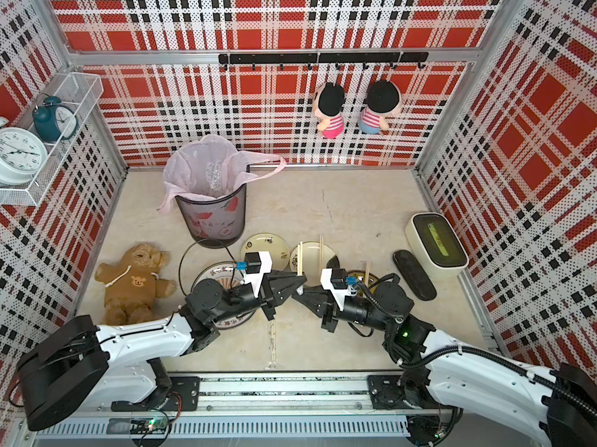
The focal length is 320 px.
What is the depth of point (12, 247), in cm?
72.6
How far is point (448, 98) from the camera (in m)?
1.042
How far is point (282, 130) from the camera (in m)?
1.168
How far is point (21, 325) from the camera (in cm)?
74.4
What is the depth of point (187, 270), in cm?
96.7
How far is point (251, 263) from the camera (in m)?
0.569
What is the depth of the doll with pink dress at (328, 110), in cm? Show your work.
Edge pixels: (328, 82), (328, 139)
Real size ≈ 17.6 cm
Size in the image = 139 − 82 = 57 px
Depth = focal length × real size ÷ size in the image = 320 × 17.6 ÷ 57 = 98.8 cm
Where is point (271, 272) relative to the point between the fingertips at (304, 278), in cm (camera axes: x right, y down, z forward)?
-6.9, -1.3, -0.4
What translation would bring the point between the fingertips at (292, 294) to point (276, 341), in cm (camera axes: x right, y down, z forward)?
-3.1, 16.3, 12.6
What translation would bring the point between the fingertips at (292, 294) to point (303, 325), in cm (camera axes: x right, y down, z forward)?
4.5, 13.2, 16.0
